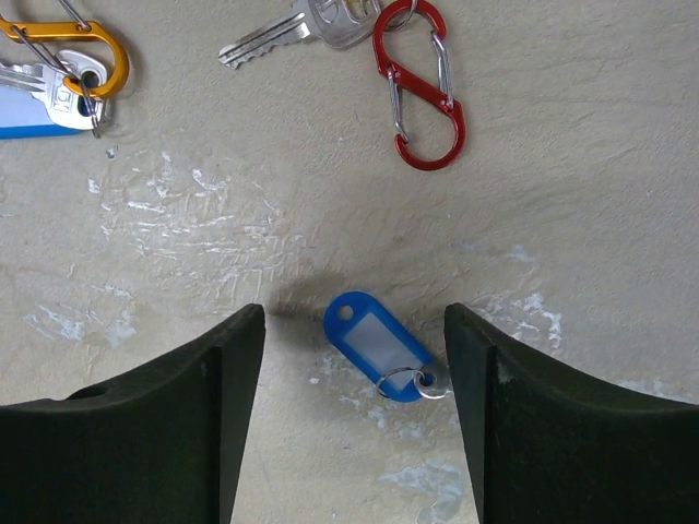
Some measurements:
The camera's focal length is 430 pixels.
**Question:** Between the red clip @ (428,164) and the point at (104,483), which is at greater depth?
**Answer:** The red clip @ (428,164)

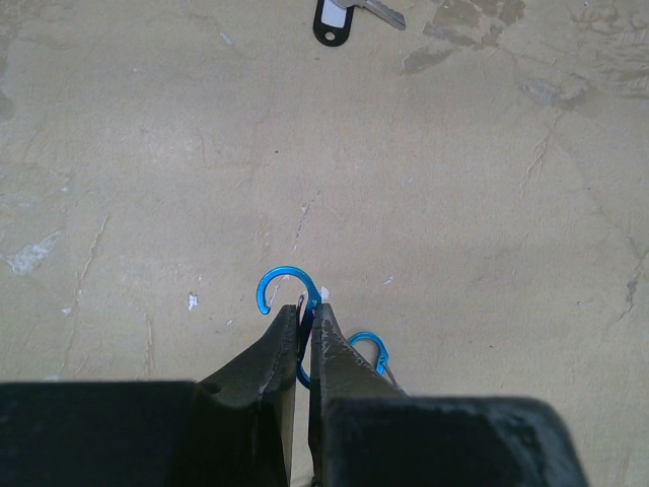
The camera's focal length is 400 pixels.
**Question:** Between the point at (47,202) and the point at (604,14), which is at greater depth?
**Answer:** The point at (604,14)

